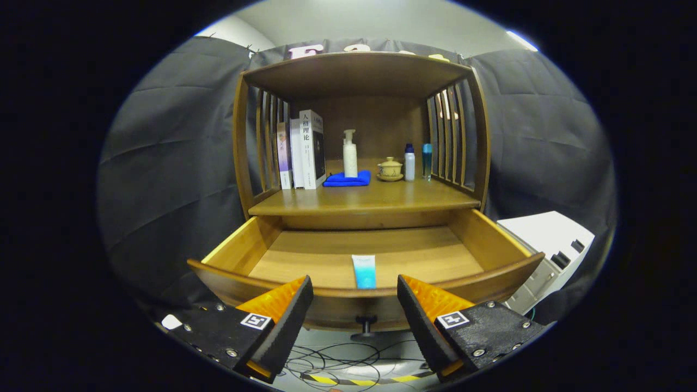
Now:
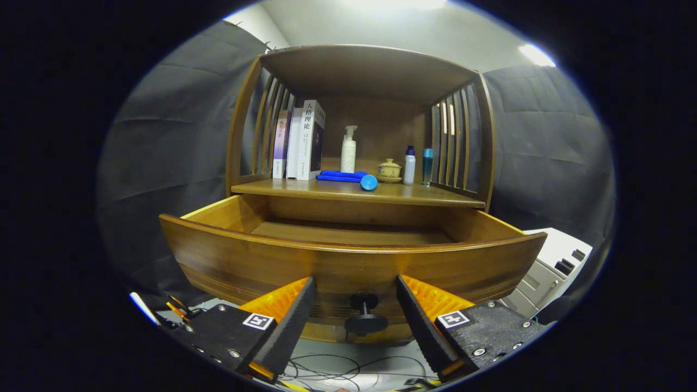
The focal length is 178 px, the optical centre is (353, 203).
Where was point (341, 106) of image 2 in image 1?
[337, 107]
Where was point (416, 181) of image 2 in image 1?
[417, 176]
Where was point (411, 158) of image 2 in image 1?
[411, 155]
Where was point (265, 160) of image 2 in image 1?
[272, 173]
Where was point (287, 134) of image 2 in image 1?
[288, 146]
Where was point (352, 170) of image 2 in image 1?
[355, 172]
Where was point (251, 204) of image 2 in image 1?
[268, 221]
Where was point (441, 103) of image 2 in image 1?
[436, 97]
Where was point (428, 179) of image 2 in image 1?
[429, 173]
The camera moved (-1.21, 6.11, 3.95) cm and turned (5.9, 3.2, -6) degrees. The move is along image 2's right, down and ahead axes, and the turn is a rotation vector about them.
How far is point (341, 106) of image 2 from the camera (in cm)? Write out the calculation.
In image 1: (337, 107)
Lens distortion: too large to triangulate
Depth ≈ 57.7 cm
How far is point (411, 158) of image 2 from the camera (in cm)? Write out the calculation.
In image 1: (411, 155)
Lens distortion: too large to triangulate
Depth ≈ 51.8 cm
